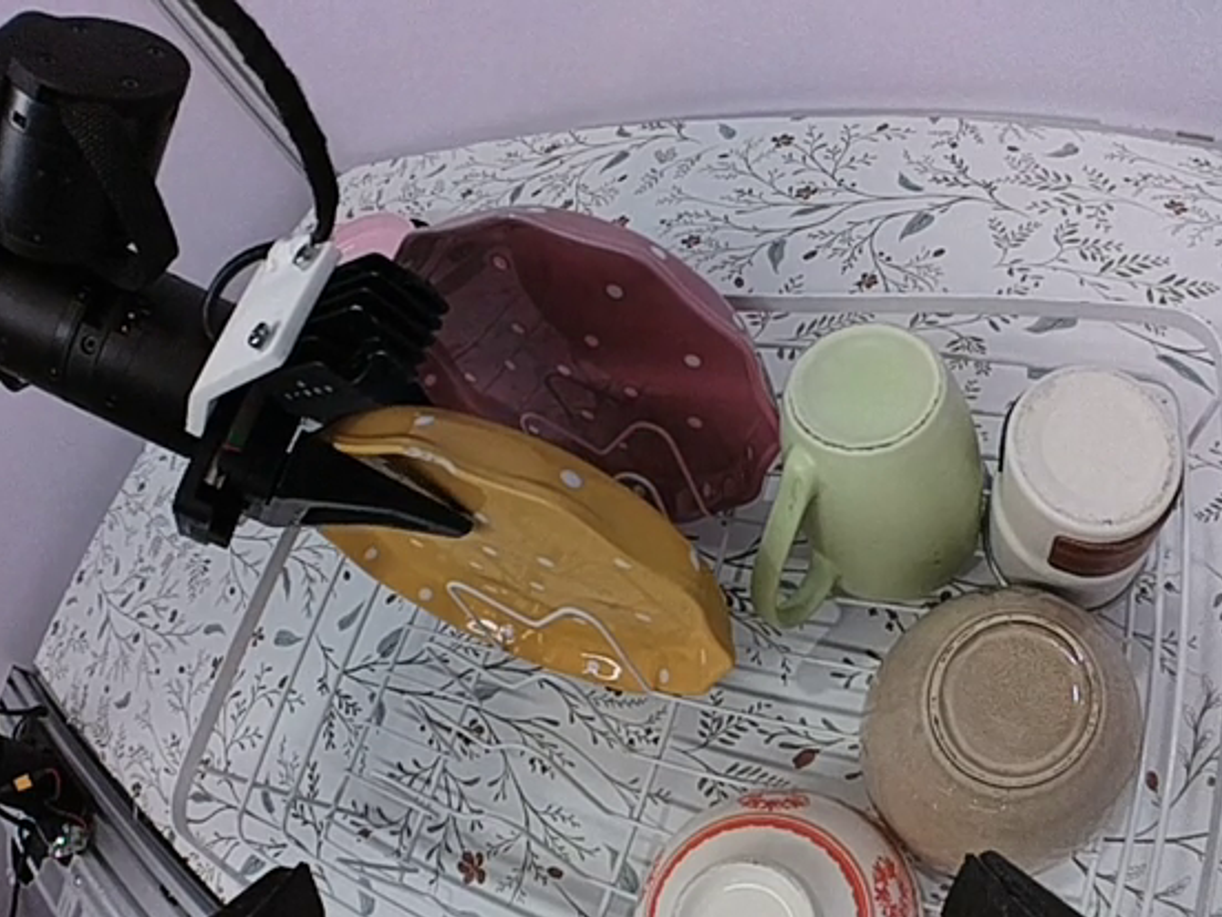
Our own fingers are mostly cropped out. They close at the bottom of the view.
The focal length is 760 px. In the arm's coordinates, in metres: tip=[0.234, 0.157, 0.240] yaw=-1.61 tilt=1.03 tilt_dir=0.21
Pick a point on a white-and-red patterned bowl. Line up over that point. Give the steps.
White-and-red patterned bowl: at (780, 913)
Going straight down, the gripper lands at: (815, 913)
Error right in the picture ≈ -0.011 m
Error up in the picture ≈ 0.001 m
Picture right, in the arm's axes = (cos(yaw), sin(yaw)) = (cos(-1.61), sin(-1.61)) = (-0.039, -0.999)
Picture up, in the arm's axes = (-sin(yaw), cos(yaw)) = (0.999, -0.039)
Move = error right × picture right + error up × picture up = -0.011 × (-0.039, -0.999) + 0.001 × (0.999, -0.039) = (0.001, 0.011) m
Target = tip + move = (0.234, 0.157) + (0.001, 0.011) = (0.235, 0.168) m
Distance to move = √(0.001² + 0.011²) = 0.011 m
Lined up before the move (within 0.02 m)? 0.011 < 0.02, so yes
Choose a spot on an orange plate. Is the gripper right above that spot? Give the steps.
Orange plate: at (572, 574)
Going straight down, the gripper lands at: (815, 913)
Error right in the picture ≈ -0.065 m
Error up in the picture ≈ 0.116 m
Picture right, in the arm's axes = (cos(yaw), sin(yaw)) = (cos(-1.61), sin(-1.61)) = (-0.039, -0.999)
Picture up, in the arm's axes = (-sin(yaw), cos(yaw)) = (0.999, -0.039)
Move = error right × picture right + error up × picture up = -0.065 × (-0.039, -0.999) + 0.116 × (0.999, -0.039) = (0.118, 0.060) m
Target = tip + move = (0.234, 0.157) + (0.118, 0.060) = (0.352, 0.217) m
Distance to move = √(0.118² + 0.060²) = 0.132 m
Lined up (within 0.02 m)? 0.132 ≥ 0.02, so no
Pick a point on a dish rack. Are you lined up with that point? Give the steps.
Dish rack: at (479, 802)
Going straight down, the gripper lands at: (815, 913)
Error right in the picture ≈ -0.182 m
Error up in the picture ≈ 0.065 m
Picture right, in the arm's axes = (cos(yaw), sin(yaw)) = (cos(-1.61), sin(-1.61)) = (-0.039, -0.999)
Picture up, in the arm's axes = (-sin(yaw), cos(yaw)) = (0.999, -0.039)
Move = error right × picture right + error up × picture up = -0.182 × (-0.039, -0.999) + 0.065 × (0.999, -0.039) = (0.072, 0.179) m
Target = tip + move = (0.234, 0.157) + (0.072, 0.179) = (0.306, 0.336) m
Distance to move = √(0.072² + 0.179²) = 0.193 m
Lined up (within 0.02 m)? 0.193 ≥ 0.02, so no
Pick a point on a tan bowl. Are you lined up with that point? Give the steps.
Tan bowl: at (1006, 707)
Going straight down, the gripper lands at: (815, 913)
Error right in the picture ≈ 0.069 m
Error up in the picture ≈ 0.056 m
Picture right, in the arm's axes = (cos(yaw), sin(yaw)) = (cos(-1.61), sin(-1.61)) = (-0.039, -0.999)
Picture up, in the arm's axes = (-sin(yaw), cos(yaw)) = (0.999, -0.039)
Move = error right × picture right + error up × picture up = 0.069 × (-0.039, -0.999) + 0.056 × (0.999, -0.039) = (0.053, -0.071) m
Target = tip + move = (0.234, 0.157) + (0.053, -0.071) = (0.287, 0.086) m
Distance to move = √(0.053² + (-0.071)²) = 0.089 m
Lined up (within 0.02 m)? 0.089 ≥ 0.02, so no
